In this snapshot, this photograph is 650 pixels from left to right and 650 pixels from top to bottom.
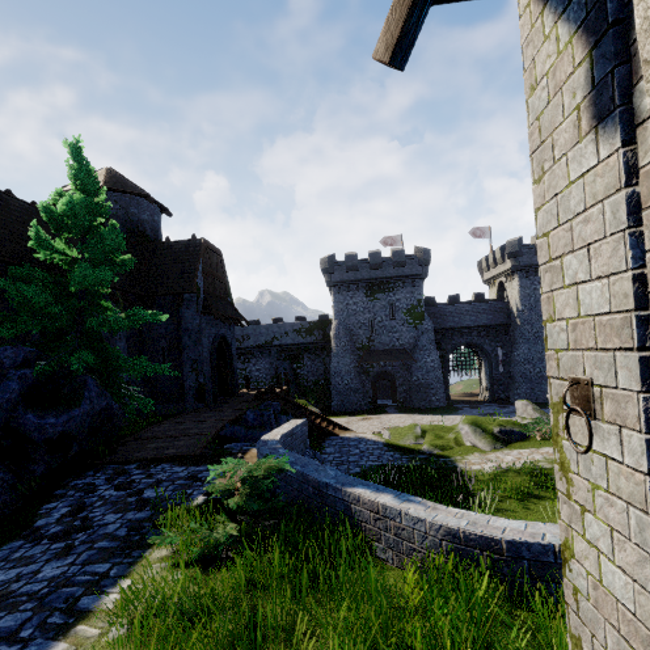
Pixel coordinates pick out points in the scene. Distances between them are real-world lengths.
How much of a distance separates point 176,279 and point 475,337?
3701cm

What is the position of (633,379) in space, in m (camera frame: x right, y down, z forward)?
(1.42, 0.26, 1.96)

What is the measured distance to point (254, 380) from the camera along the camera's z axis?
49825 mm

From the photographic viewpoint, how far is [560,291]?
2.60 meters

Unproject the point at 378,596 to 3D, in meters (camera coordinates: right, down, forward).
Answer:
(0.50, 2.60, 3.88)

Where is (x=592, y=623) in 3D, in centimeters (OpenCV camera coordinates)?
(157, 175, 241)

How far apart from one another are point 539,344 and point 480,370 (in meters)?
9.18

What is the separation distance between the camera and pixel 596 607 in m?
2.36

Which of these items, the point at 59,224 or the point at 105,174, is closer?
the point at 59,224

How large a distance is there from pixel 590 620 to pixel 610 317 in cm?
182

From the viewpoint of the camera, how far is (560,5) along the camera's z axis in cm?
244

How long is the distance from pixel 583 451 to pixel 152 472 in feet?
31.2

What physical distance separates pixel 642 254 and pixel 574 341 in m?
0.68

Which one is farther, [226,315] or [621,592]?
[226,315]

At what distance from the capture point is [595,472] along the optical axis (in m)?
2.31

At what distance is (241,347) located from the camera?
49603 mm

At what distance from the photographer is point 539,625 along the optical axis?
3671mm

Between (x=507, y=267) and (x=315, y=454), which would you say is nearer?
(x=315, y=454)

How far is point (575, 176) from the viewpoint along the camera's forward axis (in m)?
2.36

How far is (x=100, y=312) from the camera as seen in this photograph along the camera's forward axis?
12.1 m

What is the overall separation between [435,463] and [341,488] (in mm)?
10912

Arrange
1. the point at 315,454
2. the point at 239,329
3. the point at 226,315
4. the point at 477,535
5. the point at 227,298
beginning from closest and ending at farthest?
the point at 477,535 < the point at 315,454 < the point at 226,315 < the point at 227,298 < the point at 239,329

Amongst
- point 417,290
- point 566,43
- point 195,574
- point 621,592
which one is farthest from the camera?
point 417,290
